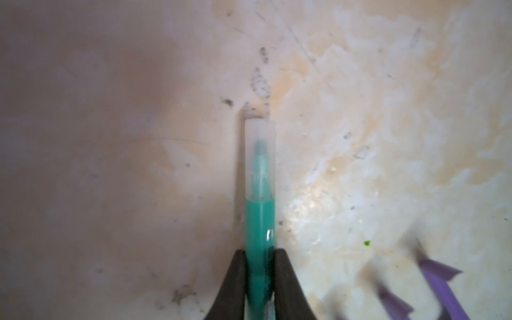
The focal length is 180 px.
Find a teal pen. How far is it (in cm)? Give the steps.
Location: (262, 254)
Opposite edges: (246, 219), (274, 219)
Apparent size = 274 - 246 = 28 px
Actual size ≈ 1.4 cm
Depth = focal length · actual size / apparent size = 180 · 1.4 / 28 = 9.0 cm
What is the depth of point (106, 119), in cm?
8.6
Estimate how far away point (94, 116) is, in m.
0.09
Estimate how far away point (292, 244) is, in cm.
10.1
